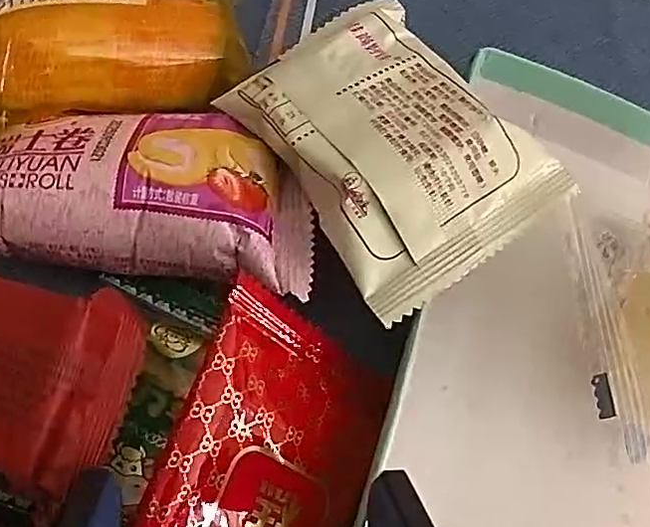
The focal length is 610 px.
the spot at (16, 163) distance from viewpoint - 14.7cm
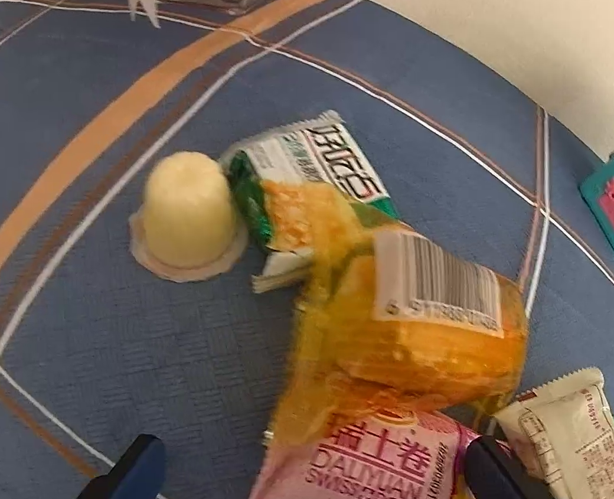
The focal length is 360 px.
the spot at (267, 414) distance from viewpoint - 12.0cm
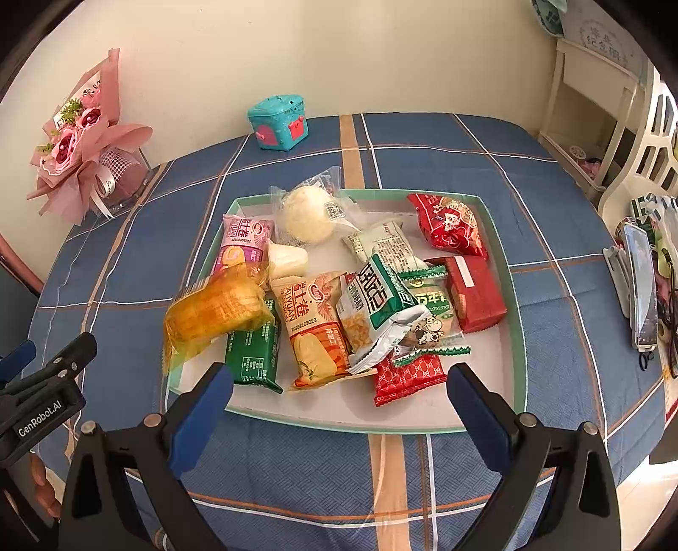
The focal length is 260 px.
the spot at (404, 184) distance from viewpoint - 31.2cm
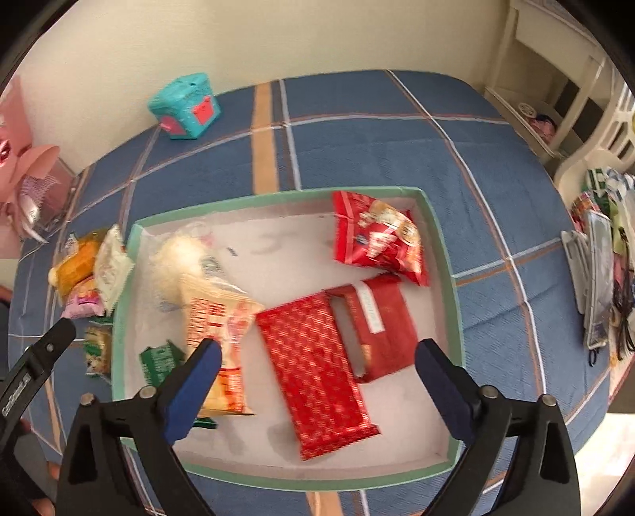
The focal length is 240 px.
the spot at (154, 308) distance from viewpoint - 20.4cm
